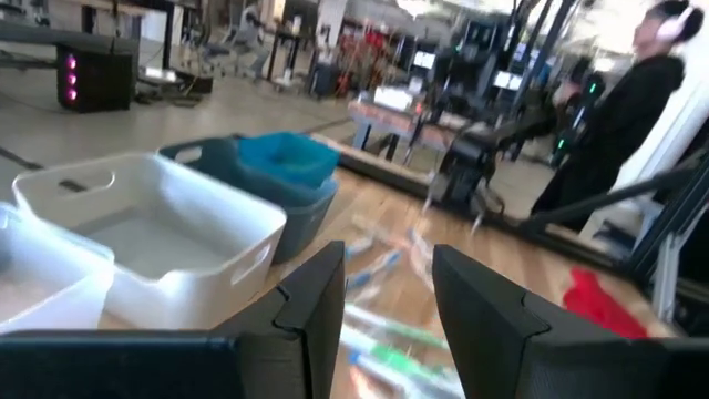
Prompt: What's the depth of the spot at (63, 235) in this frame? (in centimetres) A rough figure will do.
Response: 27 centimetres

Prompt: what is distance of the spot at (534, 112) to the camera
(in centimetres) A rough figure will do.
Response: 78 centimetres

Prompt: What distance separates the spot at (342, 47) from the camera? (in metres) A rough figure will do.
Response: 4.96 metres

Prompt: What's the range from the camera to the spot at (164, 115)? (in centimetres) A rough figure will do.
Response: 369 centimetres

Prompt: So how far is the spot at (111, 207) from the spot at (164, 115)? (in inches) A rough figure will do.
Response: 151 inches

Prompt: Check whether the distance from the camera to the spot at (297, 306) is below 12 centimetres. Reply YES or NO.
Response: YES

